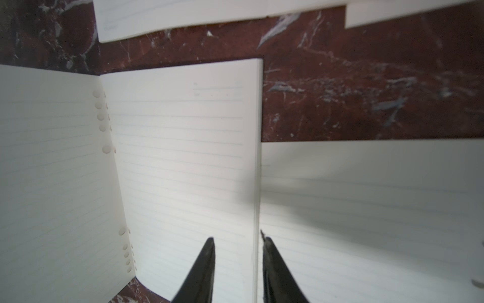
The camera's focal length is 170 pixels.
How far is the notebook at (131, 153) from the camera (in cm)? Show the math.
Real span ≈ 21.6 cm
Endpoints: (131, 71), (131, 279)
Apparent span = 279 - 71 = 208 px
Depth = focal length · real span / apparent span = 170 · 21.6 / 208 = 17.7 cm
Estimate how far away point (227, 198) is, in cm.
12.9
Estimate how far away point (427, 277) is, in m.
0.088
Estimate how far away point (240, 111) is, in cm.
11.0
